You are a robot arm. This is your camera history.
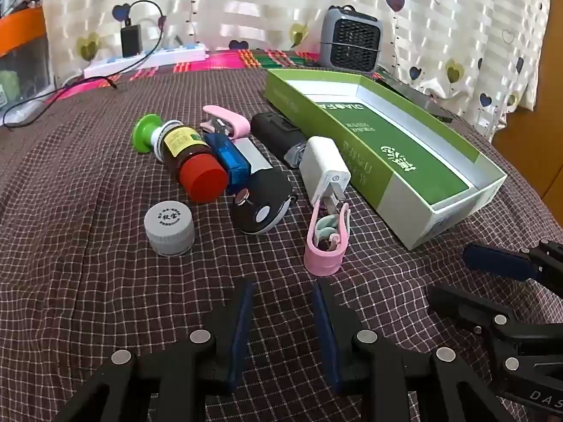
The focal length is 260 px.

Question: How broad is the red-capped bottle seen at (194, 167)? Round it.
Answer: 1 inch

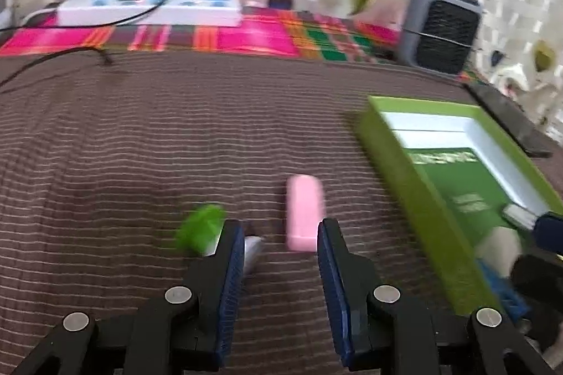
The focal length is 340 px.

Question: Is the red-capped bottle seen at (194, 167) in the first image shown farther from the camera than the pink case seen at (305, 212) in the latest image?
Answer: no

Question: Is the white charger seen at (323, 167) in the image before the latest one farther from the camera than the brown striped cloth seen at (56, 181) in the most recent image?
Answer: no

